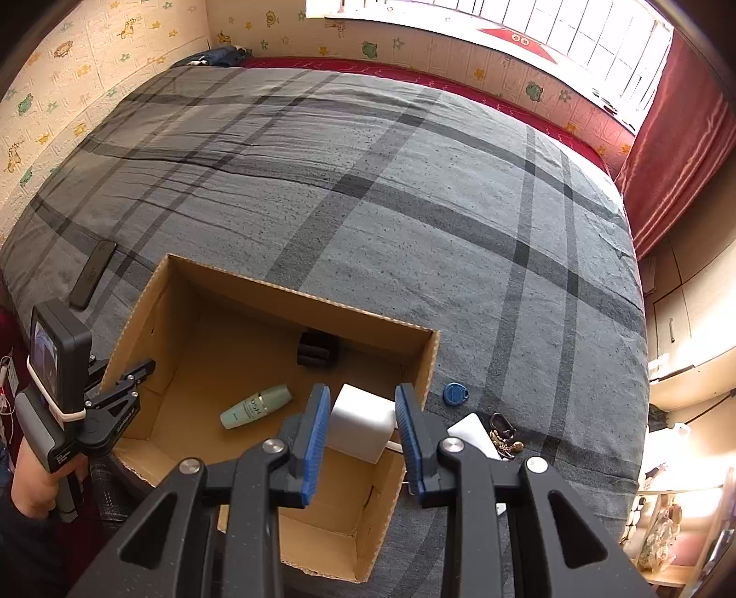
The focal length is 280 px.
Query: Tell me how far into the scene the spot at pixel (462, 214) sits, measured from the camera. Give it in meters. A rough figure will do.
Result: around 0.44 m
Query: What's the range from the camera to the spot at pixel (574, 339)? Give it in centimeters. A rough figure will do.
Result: around 36 cm
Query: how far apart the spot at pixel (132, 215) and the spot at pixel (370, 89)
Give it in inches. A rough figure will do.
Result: around 27 in
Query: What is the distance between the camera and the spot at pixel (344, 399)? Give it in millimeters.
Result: around 129 mm
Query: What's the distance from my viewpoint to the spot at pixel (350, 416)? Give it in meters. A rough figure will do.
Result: around 0.12 m
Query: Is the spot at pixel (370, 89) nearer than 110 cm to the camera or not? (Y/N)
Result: Y
